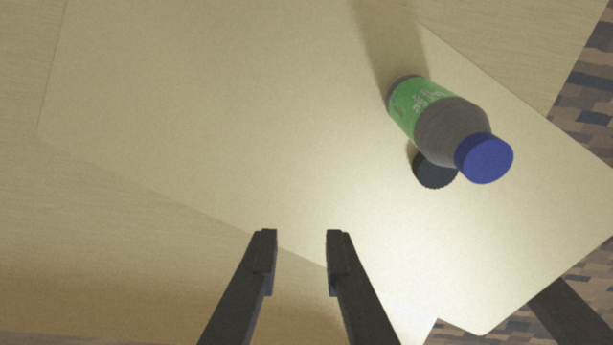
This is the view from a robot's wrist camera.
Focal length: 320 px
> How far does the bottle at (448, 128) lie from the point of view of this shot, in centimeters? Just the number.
20.9
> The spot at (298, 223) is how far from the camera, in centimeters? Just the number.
39.0
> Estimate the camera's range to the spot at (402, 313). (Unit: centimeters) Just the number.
47.3
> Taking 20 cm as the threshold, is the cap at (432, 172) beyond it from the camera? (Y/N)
Y.
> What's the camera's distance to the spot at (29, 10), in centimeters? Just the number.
27.8
